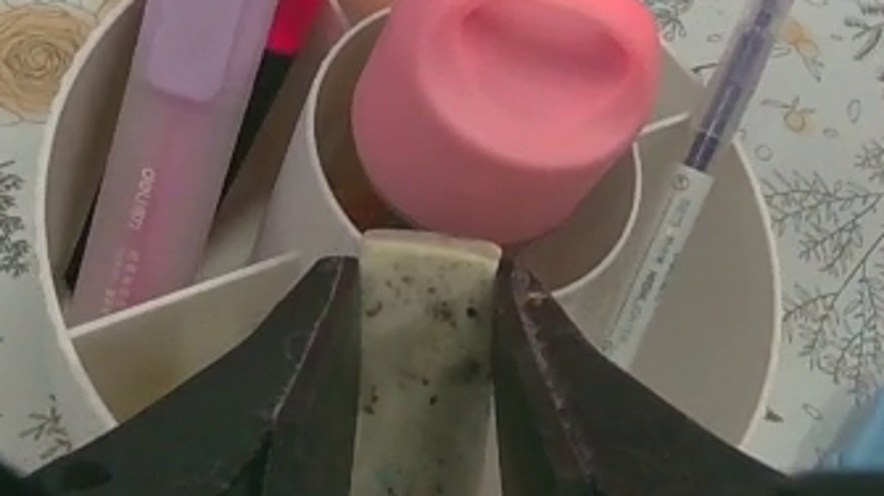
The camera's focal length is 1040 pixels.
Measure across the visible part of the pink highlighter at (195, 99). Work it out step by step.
Physical size ≈ 2.1 cm
Endpoints: (128, 80), (242, 112)
Size in pixels = √((242 − 128)² + (112 − 80)²) = 118 px
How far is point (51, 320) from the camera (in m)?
0.169
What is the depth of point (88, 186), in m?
0.198
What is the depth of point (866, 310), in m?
0.340
